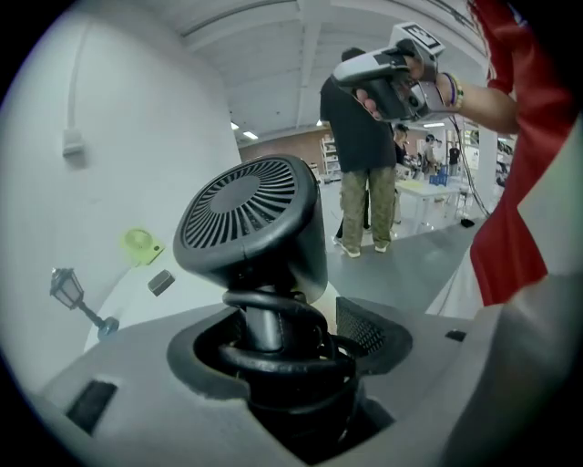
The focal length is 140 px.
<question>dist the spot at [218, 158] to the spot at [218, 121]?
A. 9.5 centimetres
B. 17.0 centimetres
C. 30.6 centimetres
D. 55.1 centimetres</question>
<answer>D</answer>
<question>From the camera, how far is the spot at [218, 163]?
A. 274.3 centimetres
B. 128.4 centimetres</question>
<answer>B</answer>
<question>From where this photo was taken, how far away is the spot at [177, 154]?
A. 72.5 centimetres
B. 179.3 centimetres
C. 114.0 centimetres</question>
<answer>A</answer>
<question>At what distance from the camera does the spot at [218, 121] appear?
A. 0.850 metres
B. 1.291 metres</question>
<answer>B</answer>
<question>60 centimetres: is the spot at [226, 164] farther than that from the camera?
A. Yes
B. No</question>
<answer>A</answer>
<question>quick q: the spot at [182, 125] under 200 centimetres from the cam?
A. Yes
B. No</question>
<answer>A</answer>
